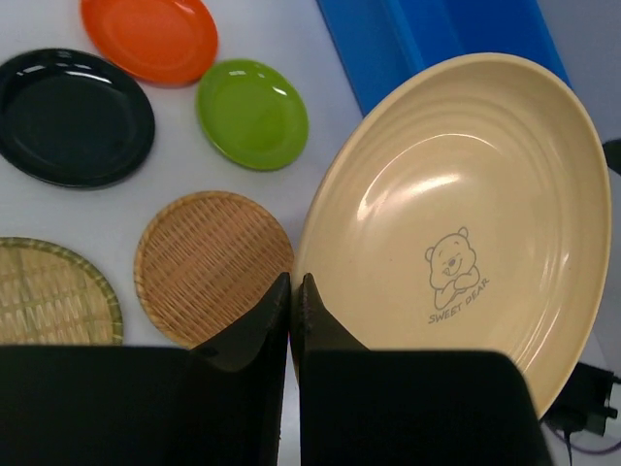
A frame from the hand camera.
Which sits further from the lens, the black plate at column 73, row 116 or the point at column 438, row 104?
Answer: black plate at column 73, row 116
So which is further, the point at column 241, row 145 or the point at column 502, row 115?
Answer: point at column 241, row 145
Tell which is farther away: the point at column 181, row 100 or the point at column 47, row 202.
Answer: point at column 181, row 100
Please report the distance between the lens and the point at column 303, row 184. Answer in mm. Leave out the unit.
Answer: 513
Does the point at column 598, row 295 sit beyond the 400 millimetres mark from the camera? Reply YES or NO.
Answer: NO
